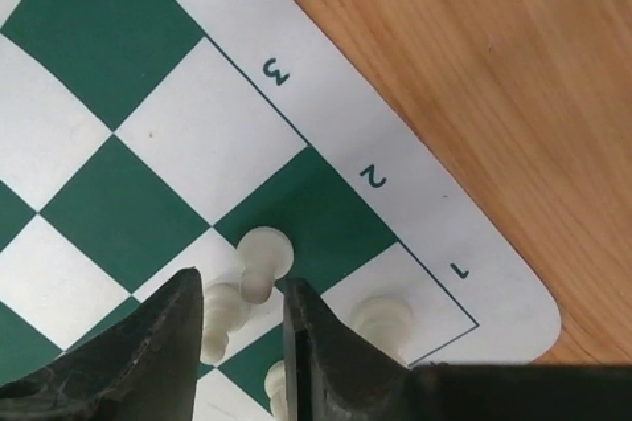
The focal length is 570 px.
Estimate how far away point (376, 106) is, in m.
0.140
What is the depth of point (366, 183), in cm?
15.0
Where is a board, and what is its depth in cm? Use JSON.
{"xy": [32, 93], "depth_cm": 14.9}
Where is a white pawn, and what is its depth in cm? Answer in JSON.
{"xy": [266, 254], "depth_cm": 15.8}
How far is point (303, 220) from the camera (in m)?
0.157
